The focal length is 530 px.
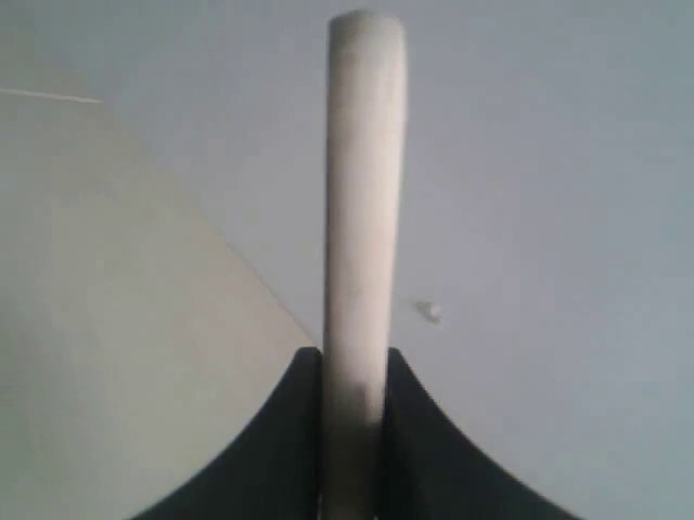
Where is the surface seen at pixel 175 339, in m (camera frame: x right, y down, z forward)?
(-0.147, 0.086, 0.463)

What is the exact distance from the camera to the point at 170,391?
1.378 feet

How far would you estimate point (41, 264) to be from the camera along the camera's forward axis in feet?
1.47

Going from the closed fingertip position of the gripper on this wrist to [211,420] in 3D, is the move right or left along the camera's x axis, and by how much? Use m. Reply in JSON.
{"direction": "left", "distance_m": 0.104}

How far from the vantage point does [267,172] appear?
1.874 feet

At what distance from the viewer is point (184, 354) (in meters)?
0.46

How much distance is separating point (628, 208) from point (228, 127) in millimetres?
405

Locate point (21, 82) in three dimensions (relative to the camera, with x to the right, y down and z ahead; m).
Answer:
(-0.382, -0.185, 0.636)

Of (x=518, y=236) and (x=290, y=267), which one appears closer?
(x=518, y=236)

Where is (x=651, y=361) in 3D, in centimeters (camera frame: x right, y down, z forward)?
(21.6, 8.6, 38.2)

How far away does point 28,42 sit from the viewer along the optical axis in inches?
28.28

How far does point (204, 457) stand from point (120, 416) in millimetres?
66

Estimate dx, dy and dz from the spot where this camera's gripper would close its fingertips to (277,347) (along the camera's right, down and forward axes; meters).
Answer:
(-0.067, 0.074, 0.406)

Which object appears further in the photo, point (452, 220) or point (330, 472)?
point (452, 220)

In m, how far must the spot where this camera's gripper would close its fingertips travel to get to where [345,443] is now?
0.03

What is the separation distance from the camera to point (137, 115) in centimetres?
67.9

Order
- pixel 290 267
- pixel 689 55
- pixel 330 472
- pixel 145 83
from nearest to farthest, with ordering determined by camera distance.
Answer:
pixel 330 472 < pixel 689 55 < pixel 290 267 < pixel 145 83

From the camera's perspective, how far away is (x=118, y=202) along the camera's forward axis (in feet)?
1.85

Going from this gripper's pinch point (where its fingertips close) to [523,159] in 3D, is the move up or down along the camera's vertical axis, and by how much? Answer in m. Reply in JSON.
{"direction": "up", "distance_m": 0.095}

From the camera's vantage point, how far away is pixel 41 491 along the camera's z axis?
316 millimetres

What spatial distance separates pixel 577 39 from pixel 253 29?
32.0cm

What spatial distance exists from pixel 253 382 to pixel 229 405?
3.7 cm

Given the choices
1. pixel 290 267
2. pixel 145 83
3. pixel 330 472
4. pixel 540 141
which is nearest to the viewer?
pixel 330 472

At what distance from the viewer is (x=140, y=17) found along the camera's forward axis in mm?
652

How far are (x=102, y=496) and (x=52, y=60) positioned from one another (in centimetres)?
60.3

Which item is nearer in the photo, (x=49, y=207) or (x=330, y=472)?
(x=330, y=472)

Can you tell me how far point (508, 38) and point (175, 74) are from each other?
1.285ft
